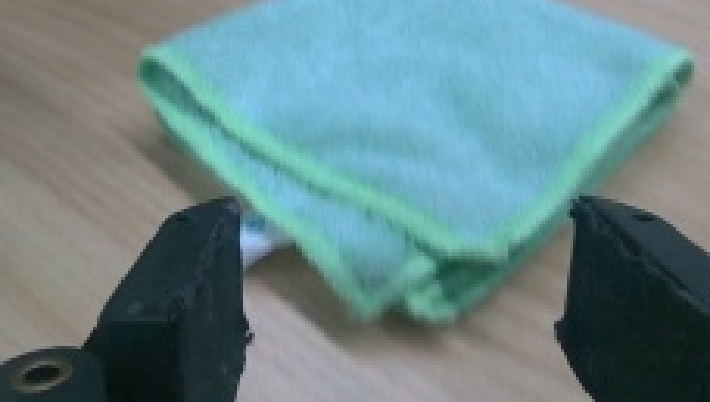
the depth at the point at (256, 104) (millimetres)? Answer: Its depth is about 200 mm.
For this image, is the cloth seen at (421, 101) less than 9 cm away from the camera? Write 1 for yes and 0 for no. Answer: 0
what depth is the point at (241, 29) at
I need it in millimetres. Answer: It's 219 mm away.
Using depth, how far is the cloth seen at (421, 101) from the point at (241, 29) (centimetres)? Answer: The distance is about 6.7 cm.
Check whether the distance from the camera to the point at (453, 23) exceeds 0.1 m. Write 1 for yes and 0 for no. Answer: 1
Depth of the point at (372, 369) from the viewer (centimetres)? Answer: 16.1 cm, roughly.
